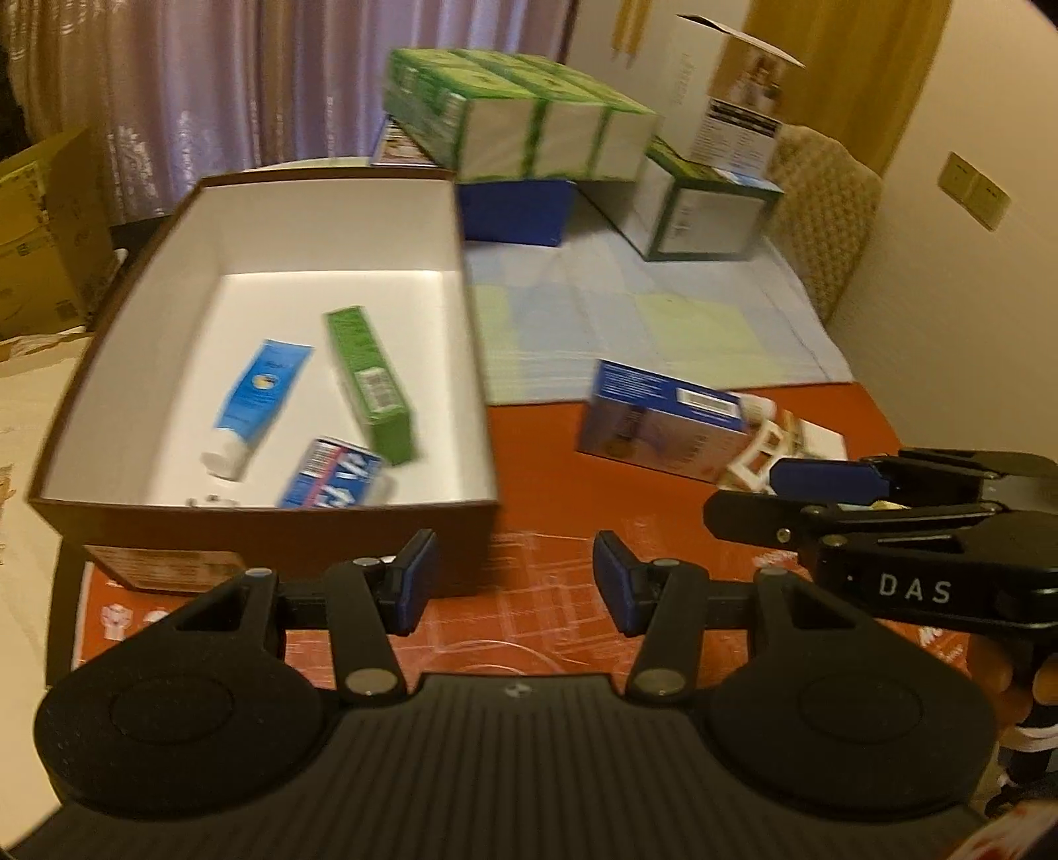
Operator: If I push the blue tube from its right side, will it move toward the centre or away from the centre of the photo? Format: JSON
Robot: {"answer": "away from the centre"}
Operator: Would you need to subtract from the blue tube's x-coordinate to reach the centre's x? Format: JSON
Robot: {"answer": "no"}
